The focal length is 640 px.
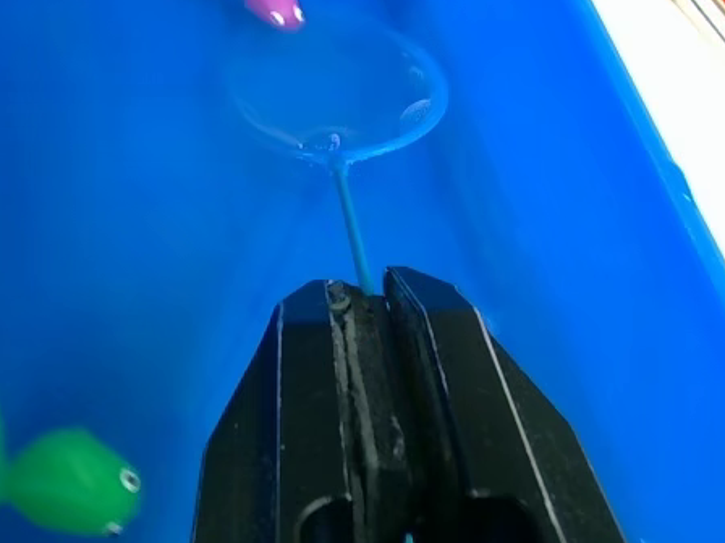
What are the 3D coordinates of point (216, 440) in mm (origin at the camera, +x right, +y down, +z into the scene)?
(-14, 16, 62)

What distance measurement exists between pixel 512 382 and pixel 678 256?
126 millimetres

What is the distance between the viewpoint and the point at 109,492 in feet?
0.396

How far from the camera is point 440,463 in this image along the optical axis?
0.062 m

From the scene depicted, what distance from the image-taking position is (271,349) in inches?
2.76

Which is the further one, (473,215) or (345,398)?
(473,215)

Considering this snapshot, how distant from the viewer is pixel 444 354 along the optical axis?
68mm

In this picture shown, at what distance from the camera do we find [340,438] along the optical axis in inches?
2.35

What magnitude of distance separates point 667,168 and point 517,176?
0.149ft

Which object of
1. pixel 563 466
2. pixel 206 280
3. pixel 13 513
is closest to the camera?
pixel 563 466

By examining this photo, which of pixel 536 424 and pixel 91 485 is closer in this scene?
pixel 536 424

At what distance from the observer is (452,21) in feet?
0.724

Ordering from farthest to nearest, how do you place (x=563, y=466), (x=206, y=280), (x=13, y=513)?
(x=206, y=280) → (x=13, y=513) → (x=563, y=466)

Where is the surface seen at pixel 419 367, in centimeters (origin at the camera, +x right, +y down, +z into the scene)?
(0.6, 1.0, 6.9)

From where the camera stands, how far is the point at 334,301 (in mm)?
81

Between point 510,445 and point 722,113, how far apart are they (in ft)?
1.310

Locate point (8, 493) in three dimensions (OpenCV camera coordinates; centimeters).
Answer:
(-6.7, 4.2, 11.7)

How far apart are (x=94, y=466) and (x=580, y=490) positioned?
97mm

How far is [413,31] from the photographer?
0.759 feet

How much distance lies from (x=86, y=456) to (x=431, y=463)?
86 mm

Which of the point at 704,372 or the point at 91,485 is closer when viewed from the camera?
the point at 91,485

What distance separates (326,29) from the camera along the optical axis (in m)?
0.203

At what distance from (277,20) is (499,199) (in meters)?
0.091
